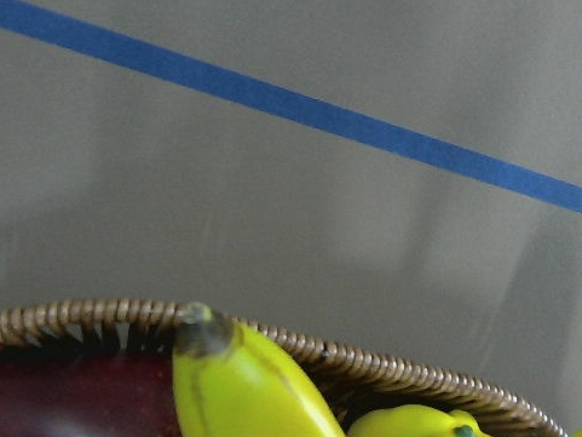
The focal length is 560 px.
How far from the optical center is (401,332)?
0.767 feet

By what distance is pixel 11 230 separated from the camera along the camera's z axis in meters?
0.186

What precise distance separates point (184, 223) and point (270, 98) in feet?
0.179

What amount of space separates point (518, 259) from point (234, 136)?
0.432ft

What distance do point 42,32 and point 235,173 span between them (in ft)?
0.259

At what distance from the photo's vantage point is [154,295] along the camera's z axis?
0.668 feet

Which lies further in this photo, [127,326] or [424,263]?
[424,263]

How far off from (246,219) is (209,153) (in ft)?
0.092

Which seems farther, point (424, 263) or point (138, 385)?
point (424, 263)

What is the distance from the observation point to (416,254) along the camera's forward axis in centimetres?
22.8

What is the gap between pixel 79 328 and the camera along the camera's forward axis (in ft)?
0.534

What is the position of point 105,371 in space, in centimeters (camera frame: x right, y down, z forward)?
(-5.4, 4.4, 15.9)

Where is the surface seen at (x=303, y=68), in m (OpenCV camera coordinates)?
(0.004, -0.054, 0.201)

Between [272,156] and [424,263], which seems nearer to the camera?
[272,156]

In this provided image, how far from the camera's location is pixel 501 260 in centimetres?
23.9

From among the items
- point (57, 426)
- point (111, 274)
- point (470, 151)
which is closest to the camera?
point (57, 426)

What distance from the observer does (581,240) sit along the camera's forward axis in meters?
0.247

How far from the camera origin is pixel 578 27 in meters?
0.226

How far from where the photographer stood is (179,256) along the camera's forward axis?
20.3cm

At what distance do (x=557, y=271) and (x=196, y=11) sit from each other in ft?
0.602

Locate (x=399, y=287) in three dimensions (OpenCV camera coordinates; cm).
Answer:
(4.4, 2.8, 22.9)

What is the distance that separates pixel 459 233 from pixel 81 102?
15.3 cm

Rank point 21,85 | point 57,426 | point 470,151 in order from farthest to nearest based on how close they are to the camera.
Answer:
point 470,151
point 21,85
point 57,426
